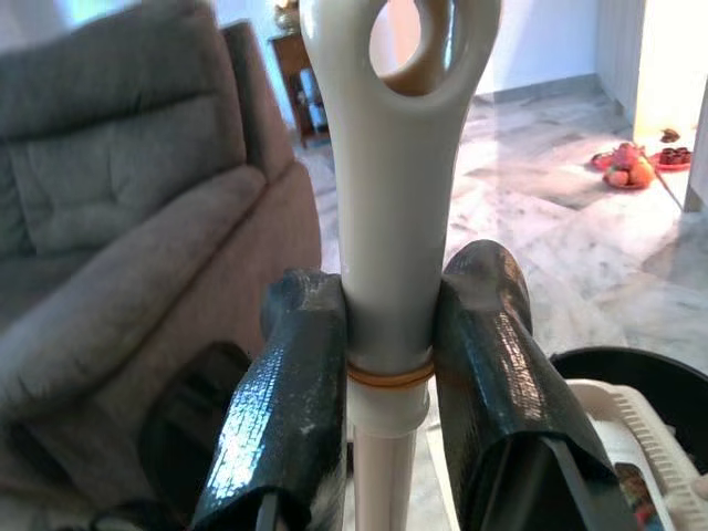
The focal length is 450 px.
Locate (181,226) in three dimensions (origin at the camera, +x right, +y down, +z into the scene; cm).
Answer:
(-33.7, -7.3, 86.8)

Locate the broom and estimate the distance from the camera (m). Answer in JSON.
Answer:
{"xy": [387, 166], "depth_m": 0.071}

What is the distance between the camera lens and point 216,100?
39.07 inches

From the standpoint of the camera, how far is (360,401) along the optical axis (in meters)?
0.101

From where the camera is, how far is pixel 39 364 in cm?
63.9

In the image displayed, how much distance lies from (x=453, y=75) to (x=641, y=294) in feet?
4.257

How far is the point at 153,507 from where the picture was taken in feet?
2.628

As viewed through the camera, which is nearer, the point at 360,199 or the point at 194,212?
the point at 360,199

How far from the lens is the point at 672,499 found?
0.427 m

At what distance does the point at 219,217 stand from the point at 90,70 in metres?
0.453

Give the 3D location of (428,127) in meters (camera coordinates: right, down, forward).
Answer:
(0.011, -0.021, 0.068)

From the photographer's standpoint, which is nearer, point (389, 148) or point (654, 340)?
point (389, 148)

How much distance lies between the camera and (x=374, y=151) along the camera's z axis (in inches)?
2.75

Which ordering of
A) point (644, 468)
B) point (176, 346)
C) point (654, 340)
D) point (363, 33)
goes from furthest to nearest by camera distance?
point (654, 340)
point (176, 346)
point (644, 468)
point (363, 33)

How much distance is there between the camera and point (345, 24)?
0.060m

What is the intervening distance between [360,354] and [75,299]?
0.832 meters

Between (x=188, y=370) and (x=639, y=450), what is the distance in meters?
0.686

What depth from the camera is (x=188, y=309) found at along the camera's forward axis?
2.718 ft
